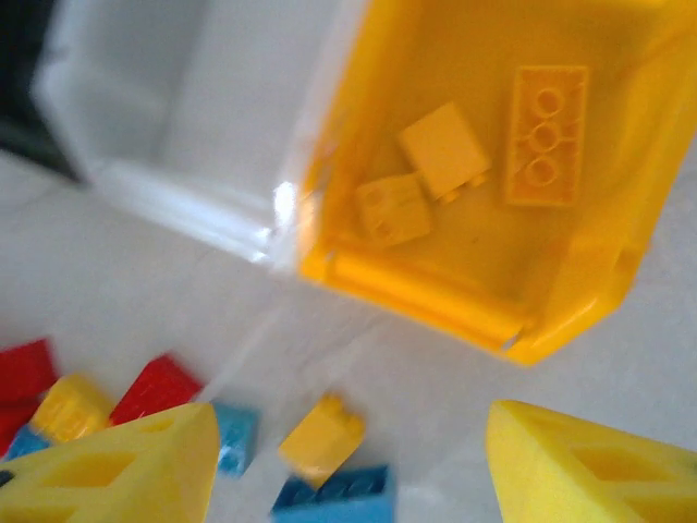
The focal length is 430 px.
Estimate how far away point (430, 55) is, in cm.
22.7
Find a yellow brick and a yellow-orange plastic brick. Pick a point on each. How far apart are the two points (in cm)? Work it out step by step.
Yellow brick: pixel (73, 411), depth ≈ 25.1 cm
Yellow-orange plastic brick: pixel (330, 433), depth ≈ 23.2 cm
Difference in the image plane ≈ 15.3 cm
Depth difference = 25.1 - 23.2 = 1.9 cm
Distance = √(difference in the image plane² + depth difference²) = √(15.3² + 1.9²) = 15.4 cm
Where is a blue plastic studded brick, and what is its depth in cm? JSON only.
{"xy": [235, 422], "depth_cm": 23.7}
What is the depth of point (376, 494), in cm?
22.4
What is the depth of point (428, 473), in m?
0.241
